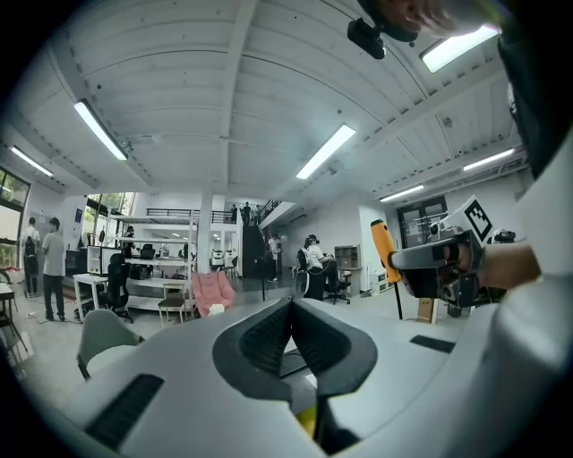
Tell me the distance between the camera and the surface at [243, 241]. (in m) 4.74
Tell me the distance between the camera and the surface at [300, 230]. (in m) 5.15
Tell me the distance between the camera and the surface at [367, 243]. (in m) 3.40
